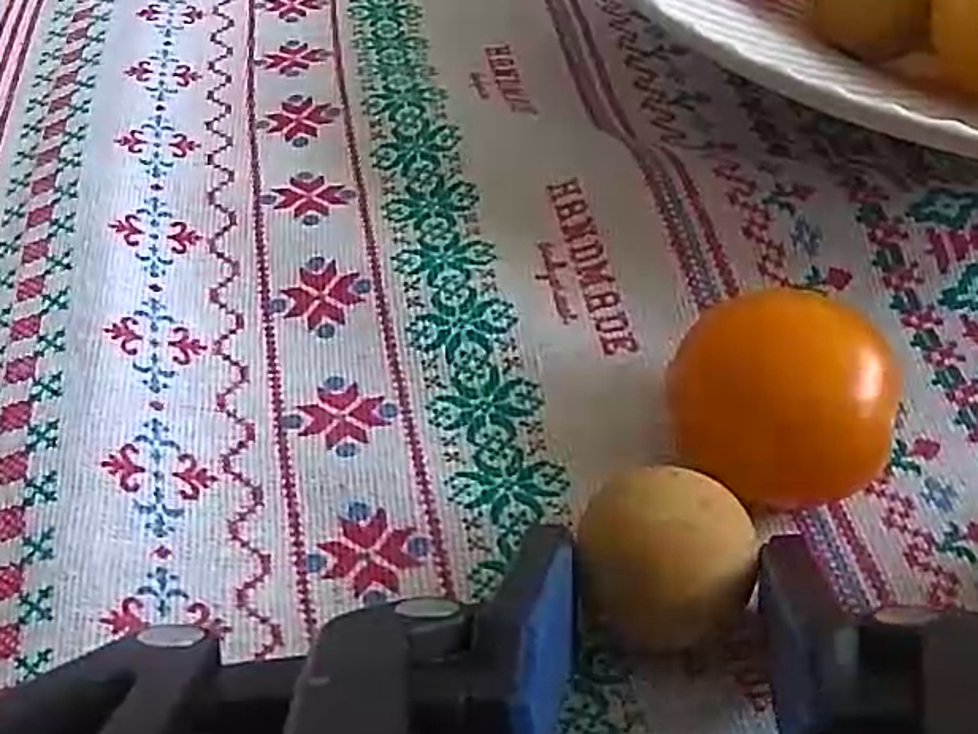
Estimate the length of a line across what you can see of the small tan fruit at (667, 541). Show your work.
Actual size ~ 2.6 cm
Edge pixels: (667, 465), (667, 657)
Apparent size = 657 - 465 = 192 px
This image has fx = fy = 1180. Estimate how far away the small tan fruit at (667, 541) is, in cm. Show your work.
Depth = focal length * actual size / apparent size = 1180 * 2.6 / 192 = 16.0 cm
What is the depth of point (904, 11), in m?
0.246
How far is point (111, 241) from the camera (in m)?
0.211
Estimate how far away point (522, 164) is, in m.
0.234
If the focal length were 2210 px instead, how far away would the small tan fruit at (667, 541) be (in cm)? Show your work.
Depth = focal length * actual size / apparent size = 2210 * 2.6 / 192 = 29.9 cm
